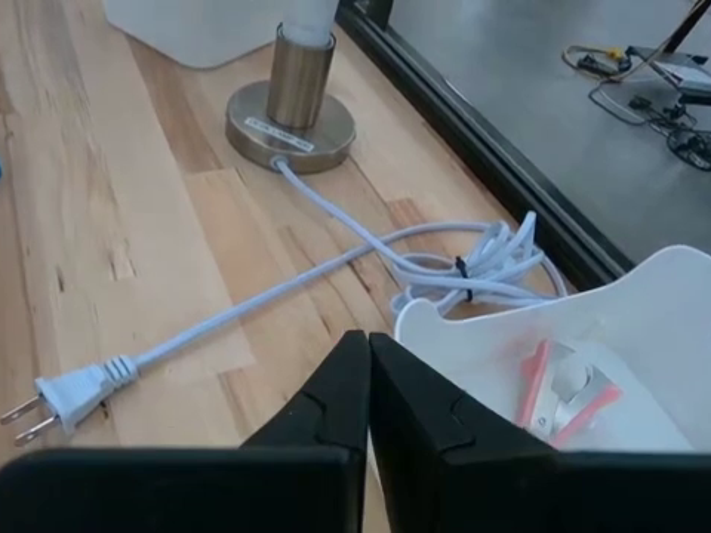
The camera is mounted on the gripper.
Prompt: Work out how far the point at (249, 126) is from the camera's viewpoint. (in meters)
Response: The z-distance from the camera to the point at (249, 126) is 0.340 m.

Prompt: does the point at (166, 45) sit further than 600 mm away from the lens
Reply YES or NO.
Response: NO

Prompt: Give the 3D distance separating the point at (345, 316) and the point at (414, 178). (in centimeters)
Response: The actual distance between the point at (345, 316) and the point at (414, 178) is close to 14.9 cm.

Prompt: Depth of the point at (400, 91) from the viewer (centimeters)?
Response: The depth of the point at (400, 91) is 45.8 cm.

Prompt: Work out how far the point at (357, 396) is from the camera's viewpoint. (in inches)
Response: The camera sees the point at (357, 396) at a depth of 2.9 in.

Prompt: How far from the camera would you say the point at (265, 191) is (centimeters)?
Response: The range from the camera to the point at (265, 191) is 32.6 cm.

